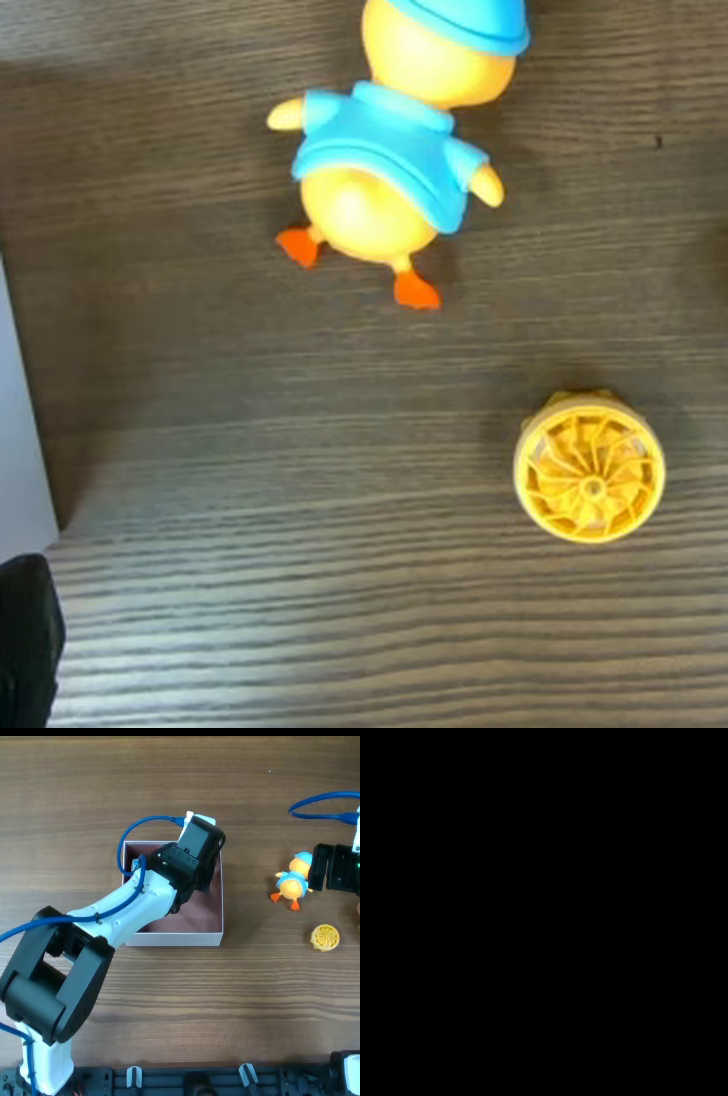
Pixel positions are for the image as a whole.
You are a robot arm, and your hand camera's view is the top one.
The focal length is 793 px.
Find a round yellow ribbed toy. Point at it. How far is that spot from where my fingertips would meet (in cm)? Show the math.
Where the fingertips would meet: pixel (453, 597), depth ≈ 9.5 cm
Round yellow ribbed toy: pixel (591, 468), depth ≈ 26.7 cm
Forward = object depth − fingertip depth = 26.7 − 9.5 = 17.2 cm
Right of the fingertips ≈ 4.6 cm
Down from the fingertips ≈ 2.0 cm
Total distance = √(forward² + right² + down²) = √(17.2² + 4.6² + 2.0²) = 17.9 cm
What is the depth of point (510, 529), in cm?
30.0
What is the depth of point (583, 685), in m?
0.306
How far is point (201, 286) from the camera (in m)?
0.296
